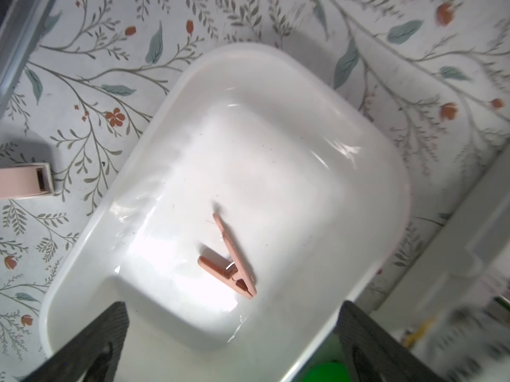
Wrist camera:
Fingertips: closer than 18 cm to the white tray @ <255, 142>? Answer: yes
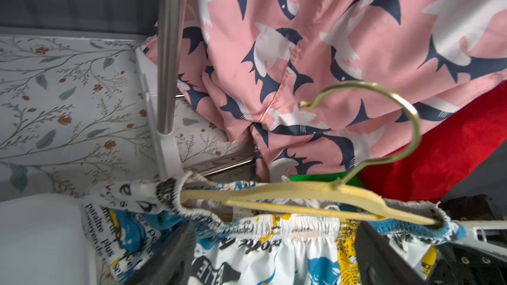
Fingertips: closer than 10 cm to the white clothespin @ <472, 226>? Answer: no
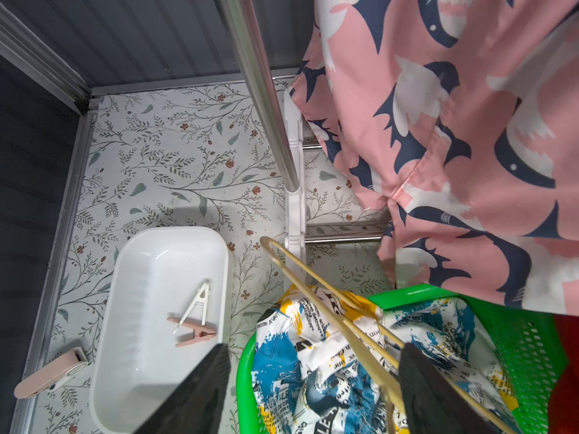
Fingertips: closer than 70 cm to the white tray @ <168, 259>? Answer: yes
